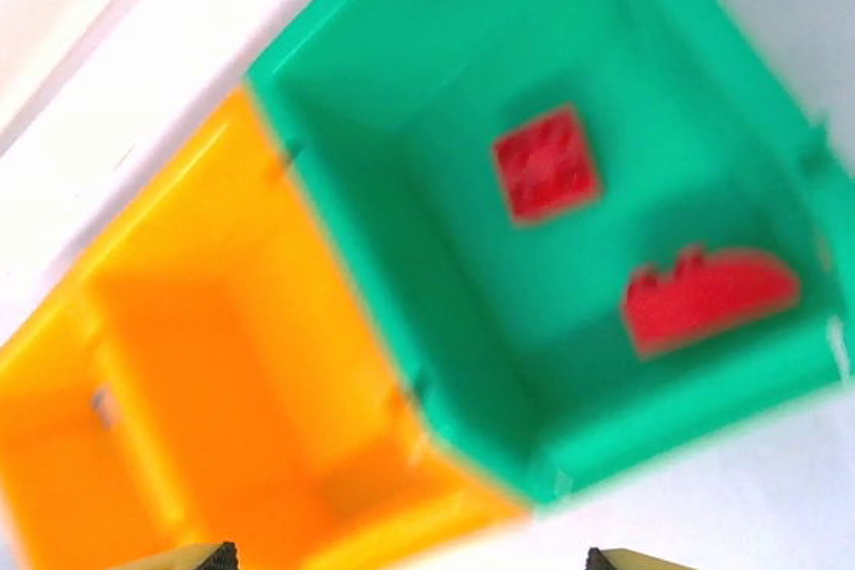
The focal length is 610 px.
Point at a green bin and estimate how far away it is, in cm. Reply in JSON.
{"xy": [422, 297], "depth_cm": 20.6}
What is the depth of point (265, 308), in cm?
30.5
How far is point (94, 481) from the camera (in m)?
0.340
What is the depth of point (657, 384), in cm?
18.9
